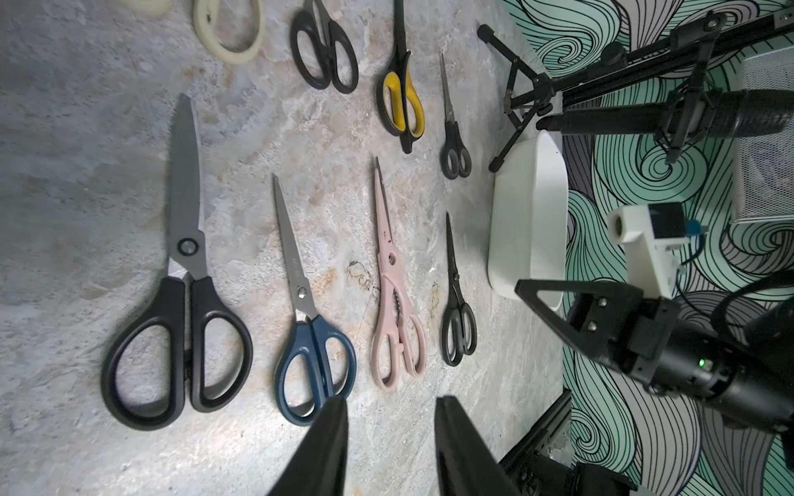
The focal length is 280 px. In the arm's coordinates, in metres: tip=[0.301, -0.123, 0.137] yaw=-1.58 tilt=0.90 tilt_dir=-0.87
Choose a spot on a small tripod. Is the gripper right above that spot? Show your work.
Small tripod: pixel (644, 118)
Where the gripper would land: (258, 343)
Offset right in the picture ≈ 0.380 m
Offset up in the picture ≈ 0.219 m
Picture right, in the arm's axes = (cos(yaw), sin(yaw)) = (cos(-1.58), sin(-1.58)) = (-0.009, -1.000)
Picture up, in the arm's axes = (-sin(yaw), cos(yaw)) = (1.000, -0.009)
Move = offset right · picture right + offset up · picture up = 0.380 · (-0.009, -1.000) + 0.219 · (1.000, -0.009) = (0.216, -0.382) m
New position = tip + move = (0.301, -0.123) + (0.216, -0.382) = (0.517, -0.505) m
Distance to move = √(0.216² + (-0.382)²) = 0.439 m
Lined up (within 0.02 m)? 0.439 ≥ 0.02, so no
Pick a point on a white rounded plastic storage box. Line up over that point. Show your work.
White rounded plastic storage box: pixel (527, 215)
Where the gripper would land: (258, 343)
Offset right in the picture ≈ 0.318 m
Offset up in the picture ≈ 0.115 m
Picture right, in the arm's axes = (cos(yaw), sin(yaw)) = (cos(-1.58), sin(-1.58)) = (-0.009, -1.000)
Picture up, in the arm's axes = (-sin(yaw), cos(yaw)) = (1.000, -0.009)
Move = offset right · picture right + offset up · picture up = 0.318 · (-0.009, -1.000) + 0.115 · (1.000, -0.009) = (0.112, -0.319) m
New position = tip + move = (0.301, -0.123) + (0.112, -0.319) = (0.413, -0.442) m
Distance to move = √(0.112² + (-0.319)²) = 0.338 m
Lined up before the move (within 0.02 m)? 0.338 ≥ 0.02, so no
